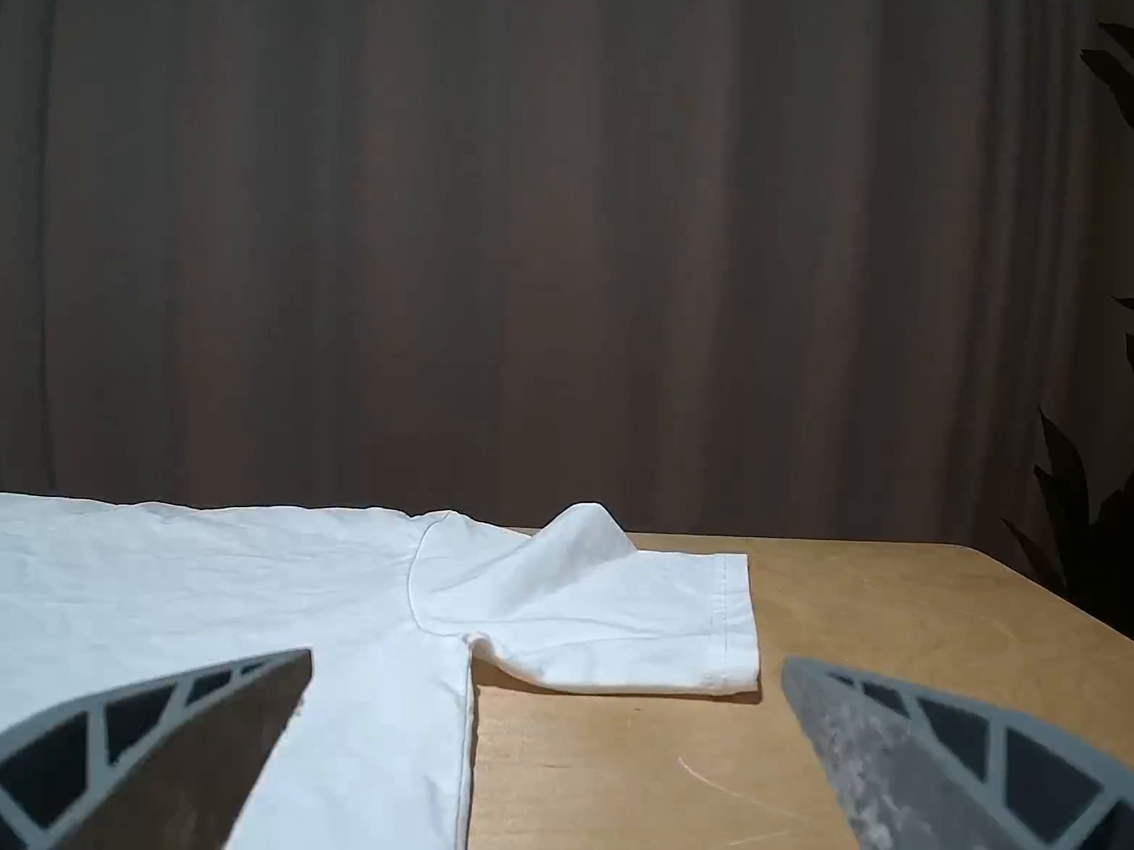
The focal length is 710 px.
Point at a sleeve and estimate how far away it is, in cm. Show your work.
Location: (567, 605)
Endpoints: (409, 593), (751, 601)
Size in the image = √((751 − 409)² + (601 − 593)²) = 342 px
Real size ≈ 17.7 cm
Distance from the camera = focal length × real size ÷ size in the image = 710 × 17.7 ÷ 342 = 36.7 cm
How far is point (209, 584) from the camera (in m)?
0.356
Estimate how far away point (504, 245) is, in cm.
100.1
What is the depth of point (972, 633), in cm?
34.5
